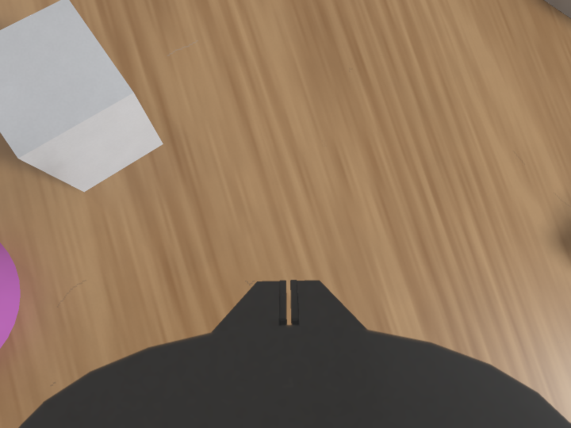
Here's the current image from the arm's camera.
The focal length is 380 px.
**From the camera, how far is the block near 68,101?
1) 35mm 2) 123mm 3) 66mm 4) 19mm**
2

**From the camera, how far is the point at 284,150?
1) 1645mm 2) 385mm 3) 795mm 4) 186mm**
4

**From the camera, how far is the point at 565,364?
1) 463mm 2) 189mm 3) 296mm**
2

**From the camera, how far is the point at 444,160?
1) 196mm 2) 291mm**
1

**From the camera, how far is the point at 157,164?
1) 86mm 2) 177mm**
2

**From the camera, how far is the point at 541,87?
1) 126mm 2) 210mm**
2

